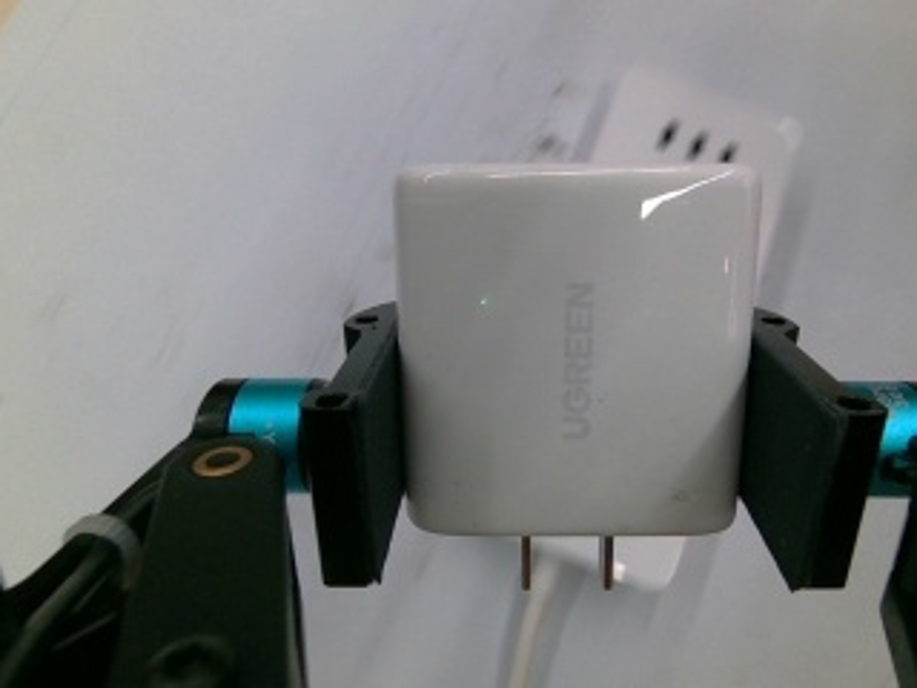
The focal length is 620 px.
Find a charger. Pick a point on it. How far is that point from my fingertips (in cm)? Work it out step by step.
Where the fingertips would meet: at (563, 355), depth ≈ 11.2 cm
Charger: at (577, 265), depth ≈ 8.5 cm
Forward = object depth - fingertip depth = 8.5 - 11.2 = -2.7 cm
Right of the fingertips ≈ 0.0 cm
Down from the fingertips ≈ -1.3 cm
Distance = sqrt(forward^2 + right^2 + down^2) = sqrt((-2.7)^2 + 0.0^2 + (-1.3)^2) = 3.0 cm
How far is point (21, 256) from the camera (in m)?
0.27
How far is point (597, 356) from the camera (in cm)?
8.7
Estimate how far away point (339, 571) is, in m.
0.08
